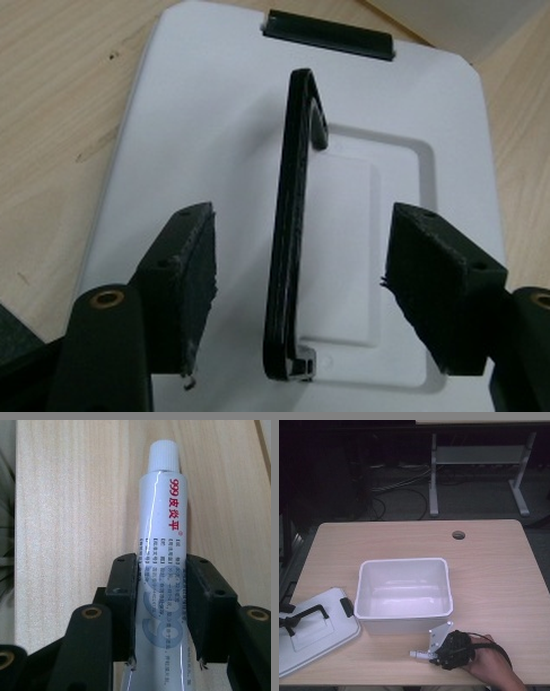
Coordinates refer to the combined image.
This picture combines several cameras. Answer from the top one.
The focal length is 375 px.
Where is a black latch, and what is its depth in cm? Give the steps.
Position in the image: (330, 35)
Edges: (264, 22), (392, 48)
Size in the image = sqrt((392 - 264)**2 + (48 - 22)**2) = 131 px
Actual size ~ 6.9 cm
Depth = focal length * actual size / size in the image = 375 * 6.9 / 131 = 19.8 cm
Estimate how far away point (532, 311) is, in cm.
6.4
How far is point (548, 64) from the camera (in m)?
0.25
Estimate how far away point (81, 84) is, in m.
0.19
